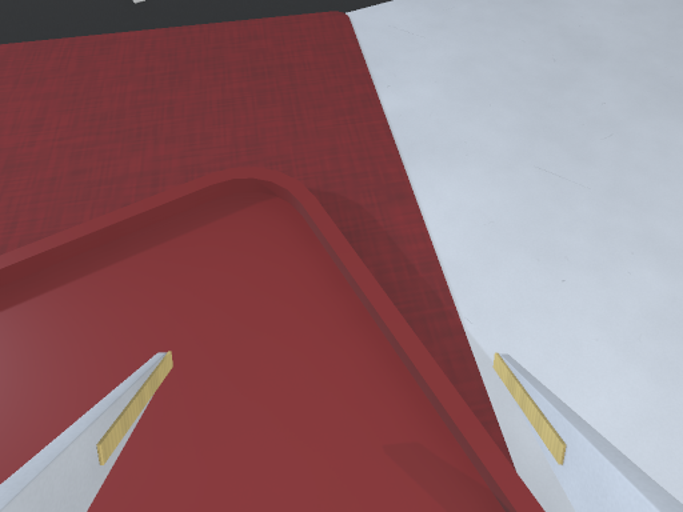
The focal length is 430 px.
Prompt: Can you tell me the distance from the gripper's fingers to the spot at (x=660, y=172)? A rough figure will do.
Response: My estimate: 21 cm.

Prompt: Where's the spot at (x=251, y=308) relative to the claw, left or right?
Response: Left, I think.

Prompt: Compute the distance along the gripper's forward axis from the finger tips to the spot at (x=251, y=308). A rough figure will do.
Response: Approx. 5 cm.

